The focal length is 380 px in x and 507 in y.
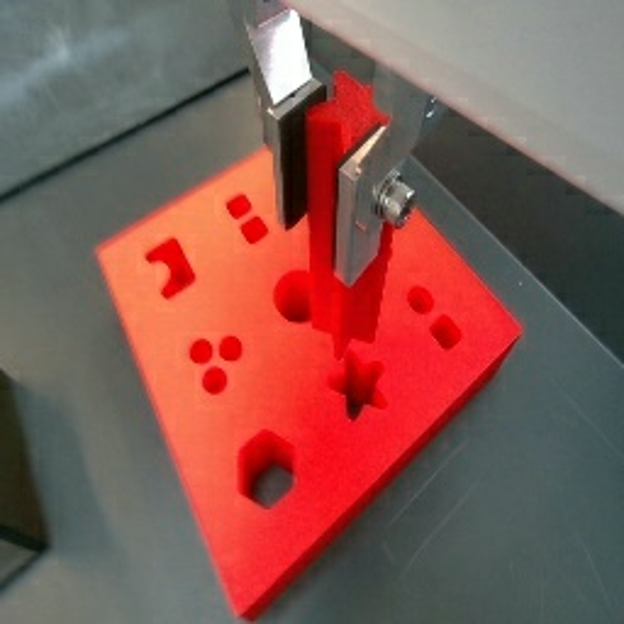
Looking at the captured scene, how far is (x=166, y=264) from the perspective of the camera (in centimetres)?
30.7

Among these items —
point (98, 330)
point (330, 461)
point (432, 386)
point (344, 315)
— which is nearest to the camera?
point (344, 315)

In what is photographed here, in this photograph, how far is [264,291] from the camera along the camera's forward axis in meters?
0.279

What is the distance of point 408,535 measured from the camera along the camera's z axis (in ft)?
0.831

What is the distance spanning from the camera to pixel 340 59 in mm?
457

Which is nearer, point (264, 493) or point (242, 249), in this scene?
point (264, 493)

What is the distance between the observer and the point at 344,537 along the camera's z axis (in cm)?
25.3

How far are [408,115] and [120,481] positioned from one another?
0.266 meters

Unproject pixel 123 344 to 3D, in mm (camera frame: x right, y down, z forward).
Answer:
(-153, 21, 318)

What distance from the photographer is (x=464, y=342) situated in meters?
0.259

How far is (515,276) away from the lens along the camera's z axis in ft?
1.131

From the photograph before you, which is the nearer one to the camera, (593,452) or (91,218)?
(593,452)

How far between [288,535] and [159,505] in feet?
0.352

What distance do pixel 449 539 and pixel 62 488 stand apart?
27.1 centimetres

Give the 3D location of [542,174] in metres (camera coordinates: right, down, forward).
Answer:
(0.191, -0.083, 0.303)

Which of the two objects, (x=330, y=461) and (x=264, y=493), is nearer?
(x=330, y=461)

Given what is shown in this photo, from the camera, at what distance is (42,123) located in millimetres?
399

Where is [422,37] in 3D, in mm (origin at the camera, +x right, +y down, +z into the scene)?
(22, -39, 71)

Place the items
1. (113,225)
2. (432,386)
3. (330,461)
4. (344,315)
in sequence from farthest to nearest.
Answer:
(113,225)
(432,386)
(330,461)
(344,315)

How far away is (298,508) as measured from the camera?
215 millimetres

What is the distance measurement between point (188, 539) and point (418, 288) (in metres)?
0.207

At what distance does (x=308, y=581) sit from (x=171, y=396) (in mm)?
125

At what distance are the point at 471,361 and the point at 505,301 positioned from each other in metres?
0.109
